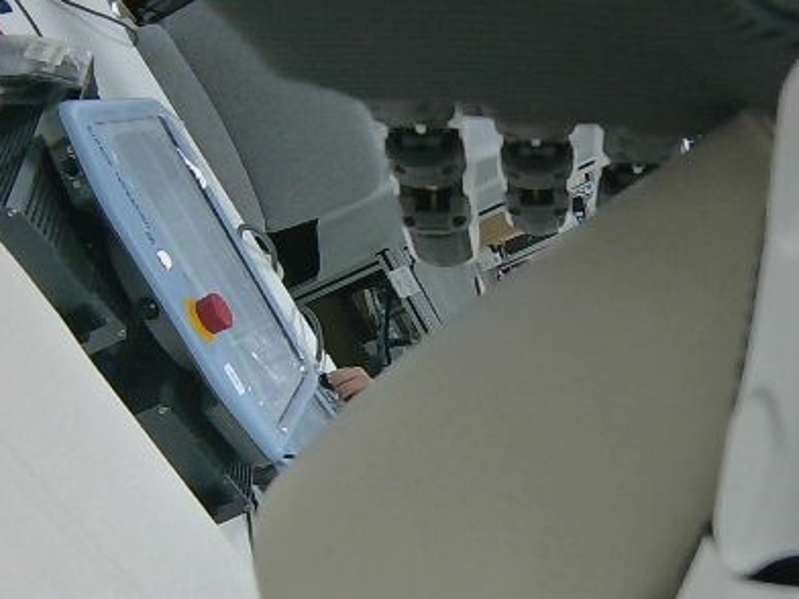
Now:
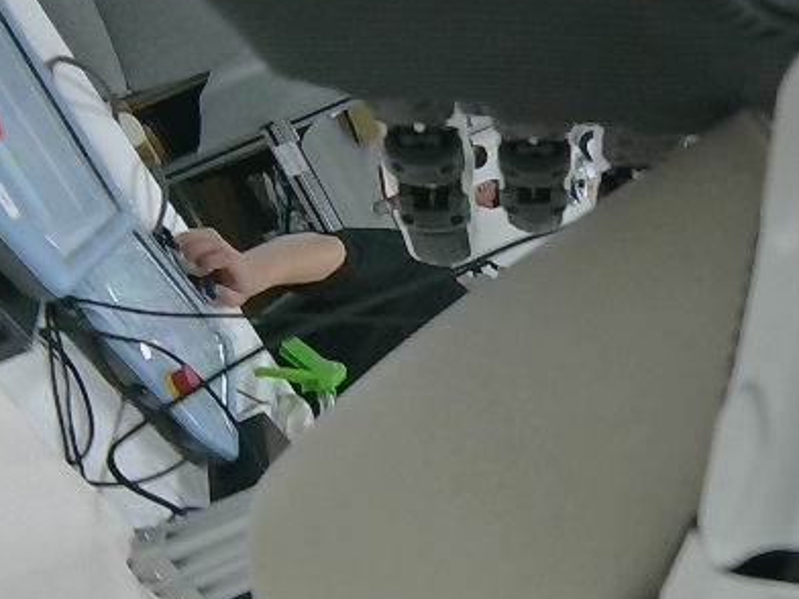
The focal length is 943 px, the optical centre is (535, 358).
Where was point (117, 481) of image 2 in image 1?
out of view
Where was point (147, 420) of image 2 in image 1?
hidden
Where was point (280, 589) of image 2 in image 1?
moved
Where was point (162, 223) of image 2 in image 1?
[319, 366]
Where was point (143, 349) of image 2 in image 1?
hidden
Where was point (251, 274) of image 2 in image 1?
hidden
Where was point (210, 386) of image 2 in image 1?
hidden
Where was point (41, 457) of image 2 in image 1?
out of view
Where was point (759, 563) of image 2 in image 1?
on the gripper
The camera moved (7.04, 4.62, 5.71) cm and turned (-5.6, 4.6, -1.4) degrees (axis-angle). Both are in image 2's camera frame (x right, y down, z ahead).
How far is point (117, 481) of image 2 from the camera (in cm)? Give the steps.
In image 1: out of view, so can't triangulate
Depth by eye: about 80.0 cm
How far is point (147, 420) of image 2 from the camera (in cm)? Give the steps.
In image 1: hidden, so can't triangulate
Depth by eye: about 89.1 cm
